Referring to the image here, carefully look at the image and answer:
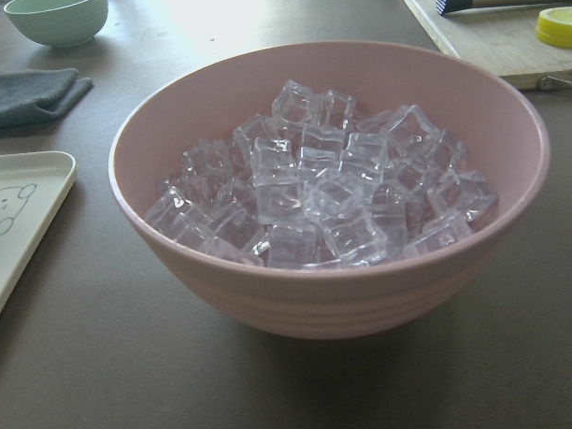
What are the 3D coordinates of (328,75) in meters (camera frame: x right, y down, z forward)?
(0.029, -0.096, 0.299)

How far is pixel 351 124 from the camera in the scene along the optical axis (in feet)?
0.955

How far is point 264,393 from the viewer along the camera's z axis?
21.1cm

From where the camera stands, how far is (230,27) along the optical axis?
0.611 meters

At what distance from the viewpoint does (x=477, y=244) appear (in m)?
0.148

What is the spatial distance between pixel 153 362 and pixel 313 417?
0.088 m

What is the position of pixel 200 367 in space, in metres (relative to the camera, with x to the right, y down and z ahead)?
(-0.044, 0.079, 0.224)

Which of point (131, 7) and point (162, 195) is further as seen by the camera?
point (131, 7)

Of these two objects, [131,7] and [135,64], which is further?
[131,7]

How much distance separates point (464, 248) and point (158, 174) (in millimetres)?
171

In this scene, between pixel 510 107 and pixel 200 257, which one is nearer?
pixel 200 257

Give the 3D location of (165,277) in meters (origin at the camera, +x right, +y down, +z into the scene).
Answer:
(-0.075, 0.039, 0.272)

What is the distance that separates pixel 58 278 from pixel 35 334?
0.041 metres

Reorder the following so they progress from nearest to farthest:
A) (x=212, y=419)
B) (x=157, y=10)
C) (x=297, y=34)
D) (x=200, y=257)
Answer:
(x=200, y=257), (x=212, y=419), (x=297, y=34), (x=157, y=10)

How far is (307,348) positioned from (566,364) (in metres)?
0.126

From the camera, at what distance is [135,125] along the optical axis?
23.4 cm

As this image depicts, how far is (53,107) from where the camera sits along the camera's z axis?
451 millimetres

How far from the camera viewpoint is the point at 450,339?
8.85 inches

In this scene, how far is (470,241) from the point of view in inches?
5.76

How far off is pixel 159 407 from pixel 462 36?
0.475 m

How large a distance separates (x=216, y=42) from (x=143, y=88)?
0.140 m

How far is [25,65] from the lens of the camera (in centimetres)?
56.0

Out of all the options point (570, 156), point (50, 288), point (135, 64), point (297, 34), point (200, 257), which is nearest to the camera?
point (200, 257)
